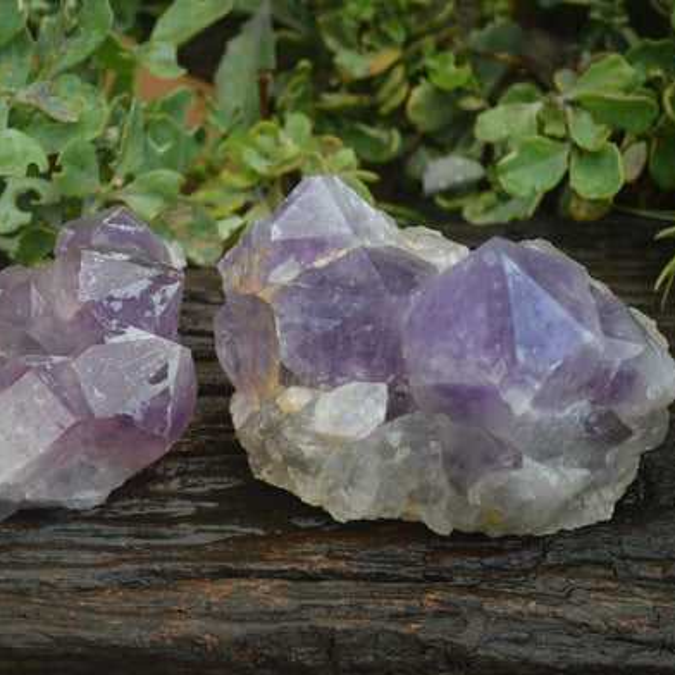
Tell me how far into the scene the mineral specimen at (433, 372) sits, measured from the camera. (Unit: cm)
47.5 cm.
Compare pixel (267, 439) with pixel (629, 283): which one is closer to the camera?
That's pixel (267, 439).
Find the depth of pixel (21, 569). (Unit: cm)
I'd say 47.6 cm.
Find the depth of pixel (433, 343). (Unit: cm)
About 47.6 cm from the camera.
